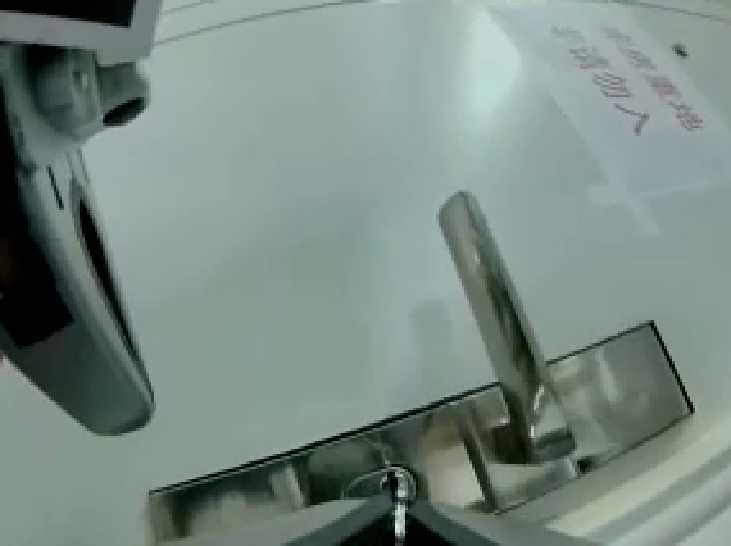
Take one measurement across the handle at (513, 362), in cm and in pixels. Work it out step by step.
True size ~ 12.9 cm
Endpoints: (457, 193), (546, 461)
Apparent size = sqrt((546 - 457)**2 + (461 - 193)**2) = 282 px
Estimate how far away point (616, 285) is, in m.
0.257
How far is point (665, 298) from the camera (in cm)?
25.7
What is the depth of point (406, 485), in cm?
18.7
